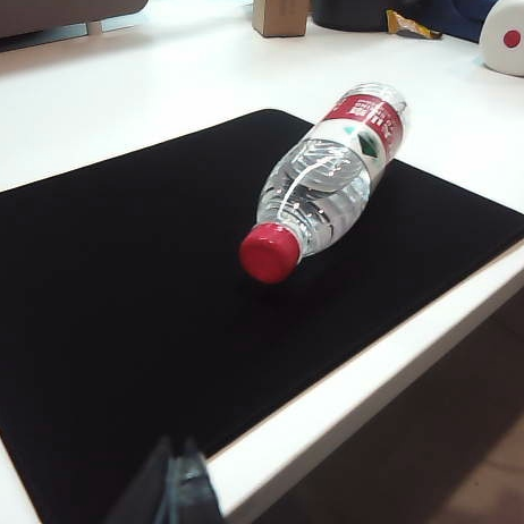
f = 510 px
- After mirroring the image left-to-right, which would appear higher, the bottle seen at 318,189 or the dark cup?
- the dark cup
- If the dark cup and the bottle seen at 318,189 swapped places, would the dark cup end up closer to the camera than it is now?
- yes
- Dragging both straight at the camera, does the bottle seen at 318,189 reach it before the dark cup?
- yes
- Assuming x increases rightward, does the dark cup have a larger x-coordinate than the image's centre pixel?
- yes
